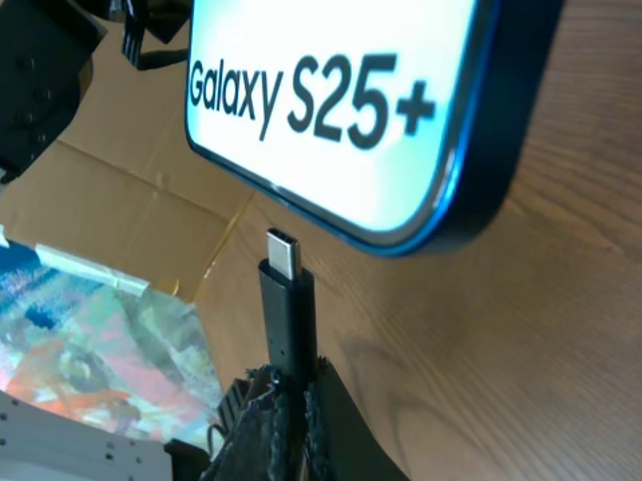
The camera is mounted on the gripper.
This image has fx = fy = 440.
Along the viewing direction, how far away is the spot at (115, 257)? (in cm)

84.9 centimeters

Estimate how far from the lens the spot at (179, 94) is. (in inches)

30.9 inches

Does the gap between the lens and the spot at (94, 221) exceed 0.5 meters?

Yep

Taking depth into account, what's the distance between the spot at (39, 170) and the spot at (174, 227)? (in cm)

26.6 centimeters

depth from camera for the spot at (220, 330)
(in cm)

78.0 centimeters

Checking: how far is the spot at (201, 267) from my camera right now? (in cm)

93.3 centimeters

